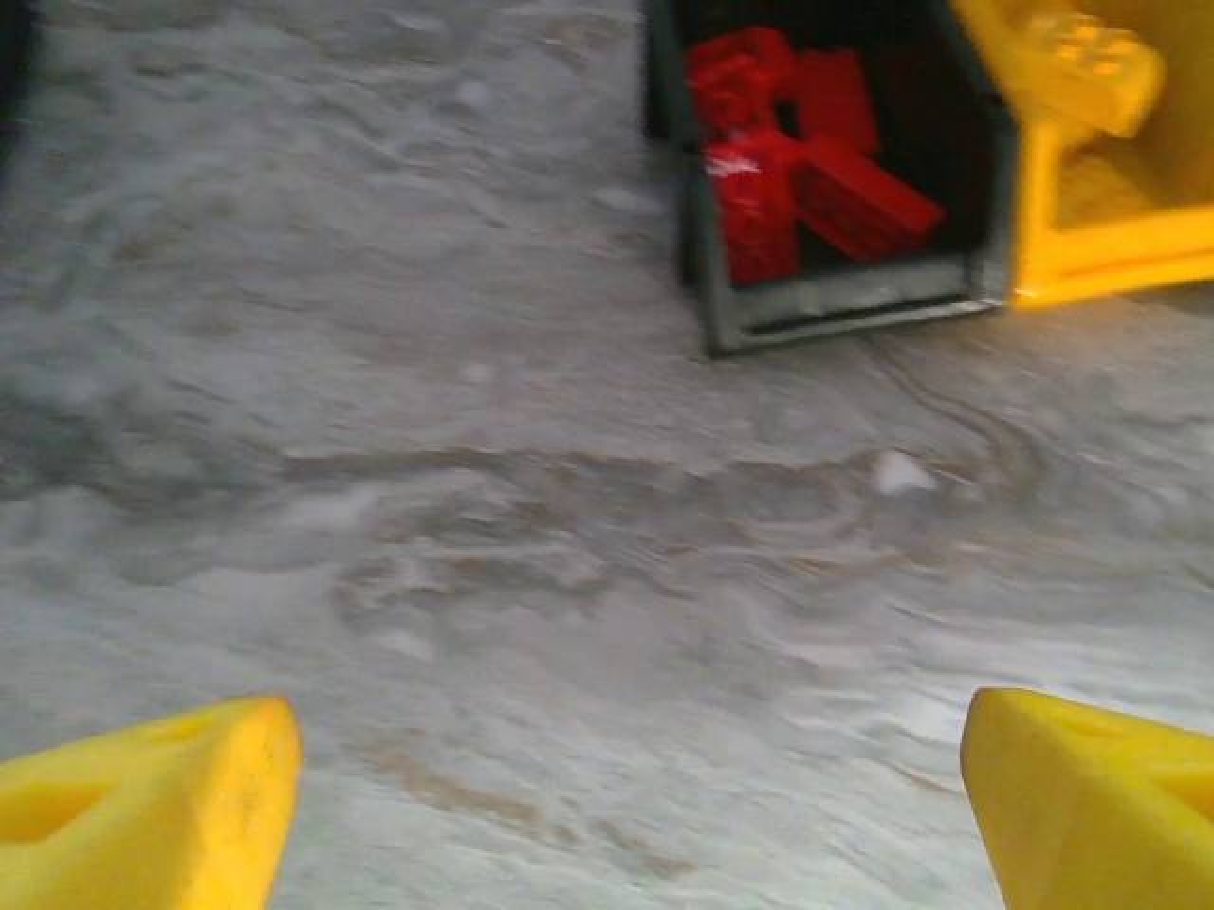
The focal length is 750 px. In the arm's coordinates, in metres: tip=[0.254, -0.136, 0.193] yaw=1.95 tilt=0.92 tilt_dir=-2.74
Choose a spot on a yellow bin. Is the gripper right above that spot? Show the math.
Yellow bin: at (1085, 184)
Where the gripper would land: (639, 796)
Error right in the picture ≈ 0.198 m
Error up in the picture ≈ 0.243 m
Picture right, in the arm's axes = (cos(yaw), sin(yaw)) = (cos(1.95), sin(1.95)) = (-0.370, 0.929)
Picture up, in the arm's axes = (-sin(yaw), cos(yaw)) = (-0.929, -0.370)
Move = error right · picture right + error up · picture up = 0.198 · (-0.370, 0.929) + 0.243 · (-0.929, -0.370) = (-0.299, 0.094) m
New position = tip + move = (0.254, -0.136) + (-0.299, 0.094) = (-0.045, -0.042) m
Distance to move = √((-0.299)² + 0.094²) = 0.313 m
Lined up (within 0.02 m)? 0.313 ≥ 0.02, so no
